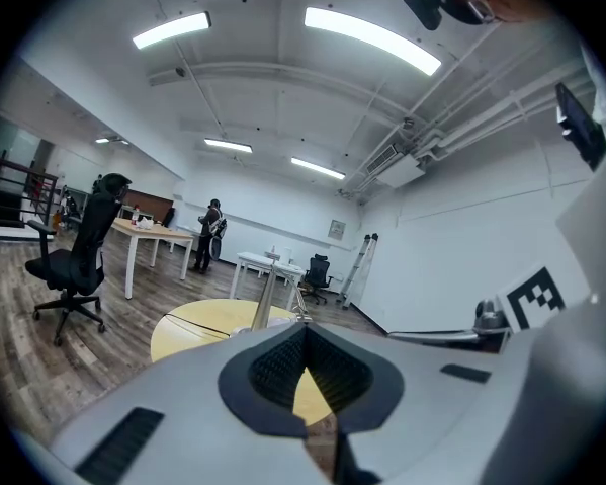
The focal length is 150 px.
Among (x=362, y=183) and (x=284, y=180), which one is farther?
(x=284, y=180)

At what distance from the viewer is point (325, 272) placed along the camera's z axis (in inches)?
148.01

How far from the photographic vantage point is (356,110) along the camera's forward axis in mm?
1924

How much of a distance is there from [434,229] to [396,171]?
123.1 cm

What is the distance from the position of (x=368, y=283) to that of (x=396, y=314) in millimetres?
1177

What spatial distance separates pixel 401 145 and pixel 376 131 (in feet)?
1.812

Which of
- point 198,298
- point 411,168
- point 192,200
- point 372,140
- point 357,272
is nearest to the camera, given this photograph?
point 198,298

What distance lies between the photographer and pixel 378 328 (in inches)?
97.39

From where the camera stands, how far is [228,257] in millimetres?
4356

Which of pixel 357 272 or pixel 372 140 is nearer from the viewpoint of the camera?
pixel 372 140

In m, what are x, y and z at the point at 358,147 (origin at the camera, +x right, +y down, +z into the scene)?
(1.190, -2.055, 2.886)

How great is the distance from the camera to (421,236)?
2.201 m

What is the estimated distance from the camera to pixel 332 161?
360.1 centimetres

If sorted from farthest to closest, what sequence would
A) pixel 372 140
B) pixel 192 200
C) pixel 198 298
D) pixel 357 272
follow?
pixel 192 200 → pixel 357 272 → pixel 372 140 → pixel 198 298

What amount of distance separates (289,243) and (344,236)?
1.715 m

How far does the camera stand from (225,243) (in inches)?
171.90

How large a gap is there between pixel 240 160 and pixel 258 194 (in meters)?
1.196

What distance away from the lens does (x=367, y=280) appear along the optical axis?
3.436 metres

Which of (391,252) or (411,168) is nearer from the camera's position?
(411,168)

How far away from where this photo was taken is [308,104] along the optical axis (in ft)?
7.258

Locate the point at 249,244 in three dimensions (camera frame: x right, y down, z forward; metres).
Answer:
(-1.608, 0.058, 4.438)

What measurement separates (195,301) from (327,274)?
11.937 feet

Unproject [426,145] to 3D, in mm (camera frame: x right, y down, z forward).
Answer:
(1778, -1422, 1636)
